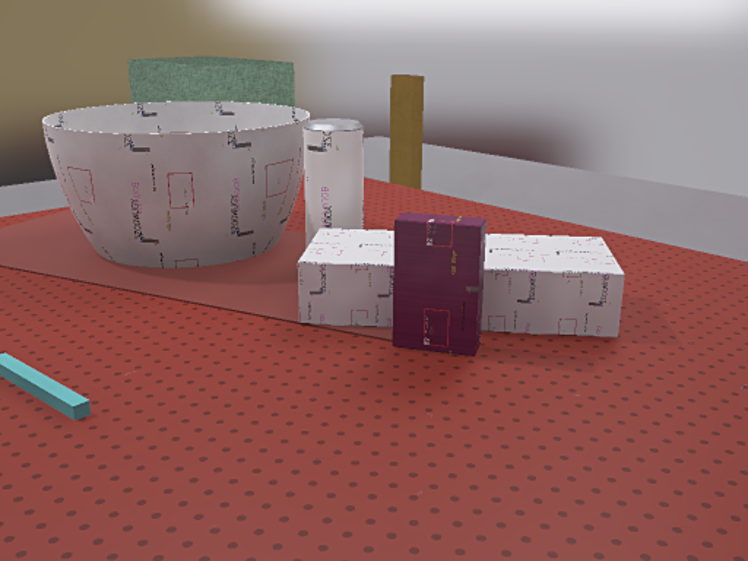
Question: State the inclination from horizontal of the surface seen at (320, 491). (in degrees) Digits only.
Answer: 0

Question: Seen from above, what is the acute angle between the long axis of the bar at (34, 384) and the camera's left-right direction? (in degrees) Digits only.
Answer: 40

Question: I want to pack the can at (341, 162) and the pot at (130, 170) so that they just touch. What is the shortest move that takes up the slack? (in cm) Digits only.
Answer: 2.4

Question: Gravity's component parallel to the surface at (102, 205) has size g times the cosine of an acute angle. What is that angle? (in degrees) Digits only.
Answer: 15

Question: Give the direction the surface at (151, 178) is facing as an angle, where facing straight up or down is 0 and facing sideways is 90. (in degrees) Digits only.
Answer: 80

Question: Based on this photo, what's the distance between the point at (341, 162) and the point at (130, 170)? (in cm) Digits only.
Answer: 17.9

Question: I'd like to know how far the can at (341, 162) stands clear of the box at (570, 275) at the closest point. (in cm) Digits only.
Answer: 2.0

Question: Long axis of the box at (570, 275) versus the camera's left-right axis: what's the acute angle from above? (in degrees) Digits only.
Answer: 6

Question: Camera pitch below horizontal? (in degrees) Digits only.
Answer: 19

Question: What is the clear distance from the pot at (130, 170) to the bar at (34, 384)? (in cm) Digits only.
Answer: 19.9

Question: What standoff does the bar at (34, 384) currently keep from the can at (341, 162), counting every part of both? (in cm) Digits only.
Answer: 27.6

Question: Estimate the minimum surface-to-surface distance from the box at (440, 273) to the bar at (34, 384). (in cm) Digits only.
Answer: 20.6

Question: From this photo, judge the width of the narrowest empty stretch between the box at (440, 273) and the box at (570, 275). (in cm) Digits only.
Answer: 1.4

